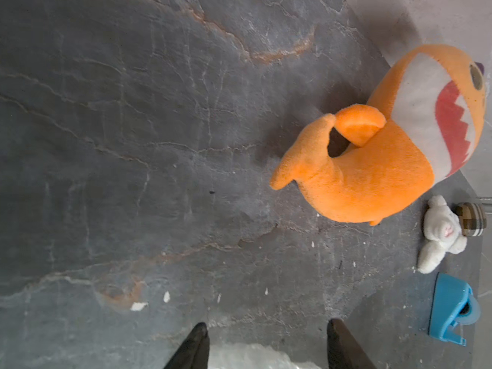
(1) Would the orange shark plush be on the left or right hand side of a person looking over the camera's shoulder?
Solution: right
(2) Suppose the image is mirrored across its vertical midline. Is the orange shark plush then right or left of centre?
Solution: left
